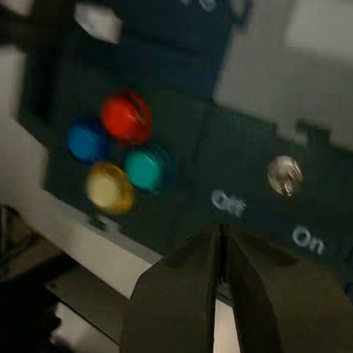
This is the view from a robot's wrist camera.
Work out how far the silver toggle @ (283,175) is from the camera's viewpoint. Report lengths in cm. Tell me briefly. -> Relative to the camera, the silver toggle @ (283,175) sits at a depth of 16.2 cm.
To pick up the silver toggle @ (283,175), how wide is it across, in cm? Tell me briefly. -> The real width of the silver toggle @ (283,175) is roughly 1.8 cm.
